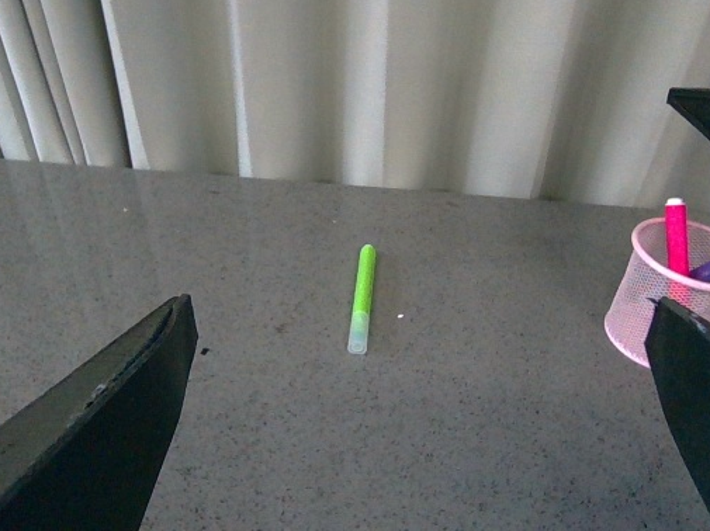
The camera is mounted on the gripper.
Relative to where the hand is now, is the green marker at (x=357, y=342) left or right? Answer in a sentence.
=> The green marker at (x=357, y=342) lies to the gripper's left.
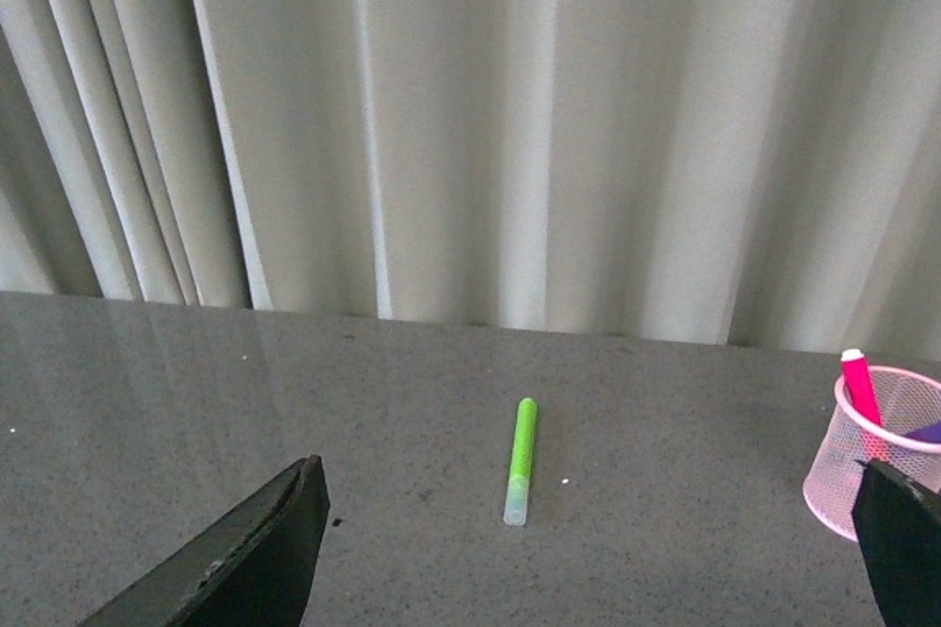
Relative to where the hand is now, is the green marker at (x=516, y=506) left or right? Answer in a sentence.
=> The green marker at (x=516, y=506) lies to the gripper's left.
